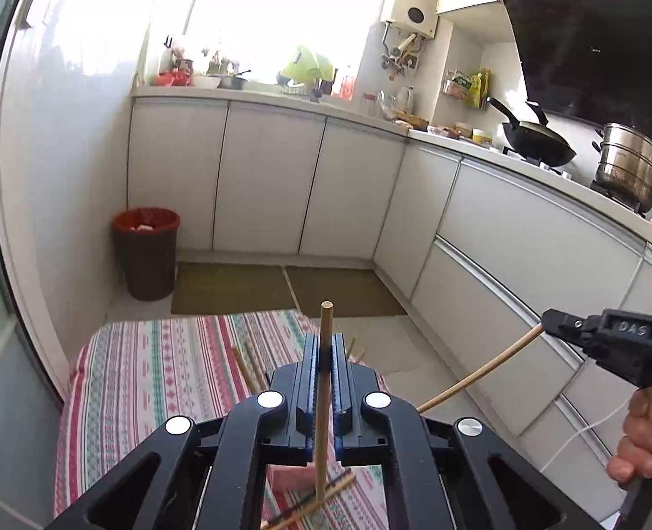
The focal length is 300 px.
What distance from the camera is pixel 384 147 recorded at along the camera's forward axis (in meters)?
1.27

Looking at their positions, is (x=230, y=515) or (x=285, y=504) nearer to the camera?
(x=230, y=515)

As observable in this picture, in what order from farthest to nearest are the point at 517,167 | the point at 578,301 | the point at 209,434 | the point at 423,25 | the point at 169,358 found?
the point at 423,25 > the point at 517,167 > the point at 578,301 > the point at 169,358 > the point at 209,434

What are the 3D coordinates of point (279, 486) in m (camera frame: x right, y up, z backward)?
(-0.065, -0.311, -0.326)

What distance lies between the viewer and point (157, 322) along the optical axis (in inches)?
22.14

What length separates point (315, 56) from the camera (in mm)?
1205

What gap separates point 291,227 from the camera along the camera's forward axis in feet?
4.42

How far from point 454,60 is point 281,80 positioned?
3.434 ft

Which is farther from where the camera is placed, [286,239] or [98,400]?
[286,239]

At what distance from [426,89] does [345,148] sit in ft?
2.74

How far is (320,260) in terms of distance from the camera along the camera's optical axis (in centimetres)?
149.4

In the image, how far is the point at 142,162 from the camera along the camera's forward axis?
3.228 ft

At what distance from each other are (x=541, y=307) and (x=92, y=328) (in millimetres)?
1347

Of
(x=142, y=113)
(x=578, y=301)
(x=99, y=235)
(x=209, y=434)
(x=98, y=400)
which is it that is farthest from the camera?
(x=142, y=113)

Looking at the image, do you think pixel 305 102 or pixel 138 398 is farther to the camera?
pixel 305 102

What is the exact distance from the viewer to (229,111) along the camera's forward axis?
1.00 meters

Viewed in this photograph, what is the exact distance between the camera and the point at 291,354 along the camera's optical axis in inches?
23.52

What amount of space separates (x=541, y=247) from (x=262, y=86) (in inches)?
61.33

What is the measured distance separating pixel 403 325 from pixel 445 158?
0.72 m

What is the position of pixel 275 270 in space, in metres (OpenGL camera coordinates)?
(-0.242, -0.027, -1.417)

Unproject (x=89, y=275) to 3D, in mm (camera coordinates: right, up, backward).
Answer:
(-740, -29, -707)

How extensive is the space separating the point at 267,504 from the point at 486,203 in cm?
98.7

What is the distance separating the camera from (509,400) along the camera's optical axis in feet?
2.32
